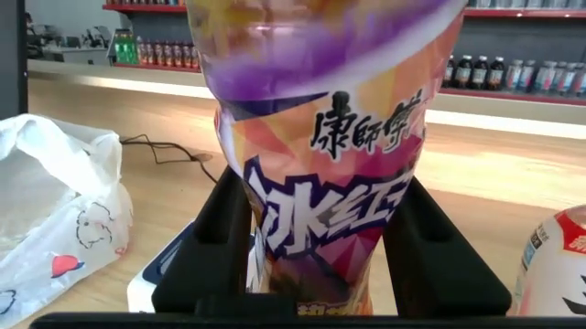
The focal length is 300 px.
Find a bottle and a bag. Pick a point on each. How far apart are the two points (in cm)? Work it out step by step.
Bottle: at (497, 67), depth ≈ 151.3 cm
Bag: at (68, 255), depth ≈ 31.2 cm
Difference in the image plane ≈ 141.8 cm
Depth difference = 151.3 - 31.2 = 120.1 cm
Straight-line distance = √(difference in the image plane² + depth difference²) = √(141.8² + 120.1²) = 185.8 cm
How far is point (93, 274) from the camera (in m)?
0.34
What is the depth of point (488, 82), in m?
1.54
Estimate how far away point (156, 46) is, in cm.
196.9
